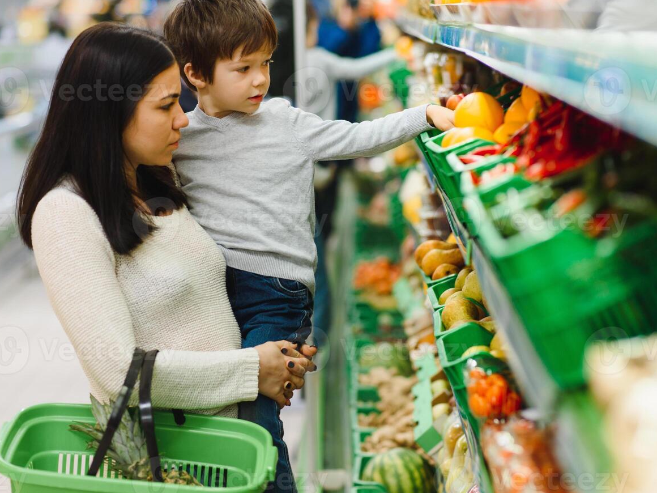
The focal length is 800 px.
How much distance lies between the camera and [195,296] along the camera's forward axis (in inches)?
70.4

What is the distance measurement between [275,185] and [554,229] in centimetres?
122

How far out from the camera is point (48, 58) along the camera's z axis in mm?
8394

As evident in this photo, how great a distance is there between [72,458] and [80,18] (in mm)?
8475

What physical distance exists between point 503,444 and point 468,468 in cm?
78

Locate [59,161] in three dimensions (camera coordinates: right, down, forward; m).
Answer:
(-0.56, -0.18, 1.67)

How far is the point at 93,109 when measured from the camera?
1.64m

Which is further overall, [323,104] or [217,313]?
[323,104]

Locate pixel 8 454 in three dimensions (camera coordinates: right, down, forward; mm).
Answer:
(-609, 397, 1548)

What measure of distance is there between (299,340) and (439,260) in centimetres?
49

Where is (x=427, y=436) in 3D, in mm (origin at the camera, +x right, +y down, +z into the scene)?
(288, 549, 2322)

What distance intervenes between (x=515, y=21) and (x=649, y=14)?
1.54 feet

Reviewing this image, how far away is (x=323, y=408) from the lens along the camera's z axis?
163 inches

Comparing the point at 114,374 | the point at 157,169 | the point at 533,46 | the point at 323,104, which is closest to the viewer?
the point at 533,46

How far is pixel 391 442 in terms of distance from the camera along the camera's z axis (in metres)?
2.99

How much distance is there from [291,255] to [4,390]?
2.82 meters

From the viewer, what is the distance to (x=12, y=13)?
11.4 meters

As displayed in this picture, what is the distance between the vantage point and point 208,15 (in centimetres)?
193

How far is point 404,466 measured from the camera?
2757mm

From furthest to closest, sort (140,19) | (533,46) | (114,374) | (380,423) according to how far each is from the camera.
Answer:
(140,19) > (380,423) > (114,374) > (533,46)

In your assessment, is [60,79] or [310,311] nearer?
[60,79]

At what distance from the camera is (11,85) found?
6.97 meters
